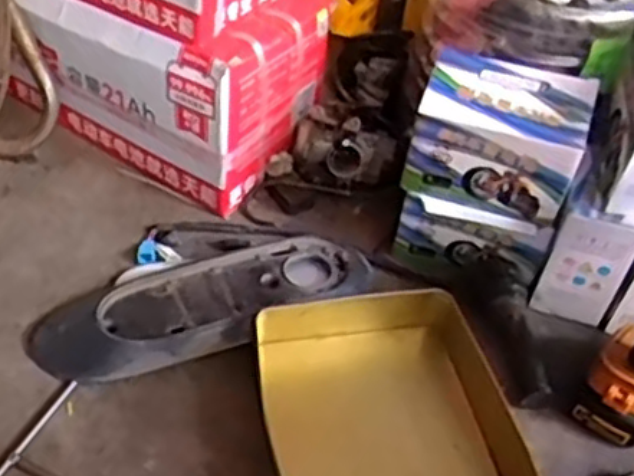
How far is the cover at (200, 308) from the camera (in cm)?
88.4
